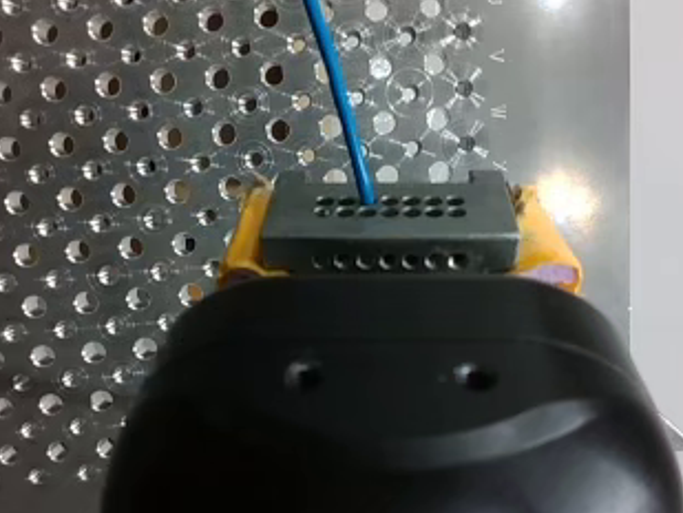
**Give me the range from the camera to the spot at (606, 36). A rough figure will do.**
Roughly 10 inches from the viewpoint.

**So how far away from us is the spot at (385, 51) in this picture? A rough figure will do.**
I'd say 10 inches.

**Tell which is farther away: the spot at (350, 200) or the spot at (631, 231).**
The spot at (631, 231).

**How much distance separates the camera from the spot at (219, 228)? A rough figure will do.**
Close to 10 inches.

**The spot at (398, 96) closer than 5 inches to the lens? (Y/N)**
N

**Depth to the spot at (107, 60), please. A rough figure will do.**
That's 10 inches.

